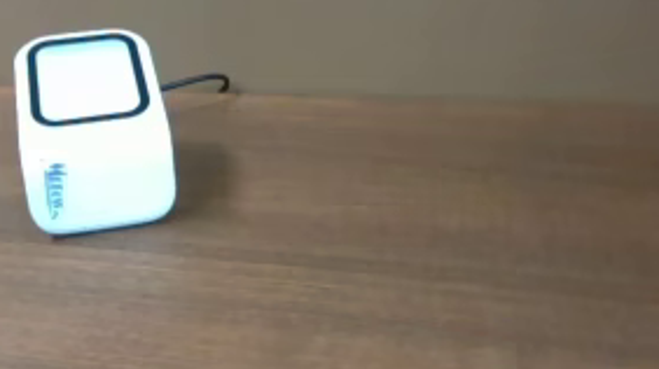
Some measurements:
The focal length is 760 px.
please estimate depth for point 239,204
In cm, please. ~48.1 centimeters
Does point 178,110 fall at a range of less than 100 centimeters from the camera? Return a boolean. True
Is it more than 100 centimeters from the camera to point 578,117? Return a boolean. False
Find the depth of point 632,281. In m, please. ~0.430 meters
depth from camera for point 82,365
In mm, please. ~352 millimeters
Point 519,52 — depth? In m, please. ~0.607 meters
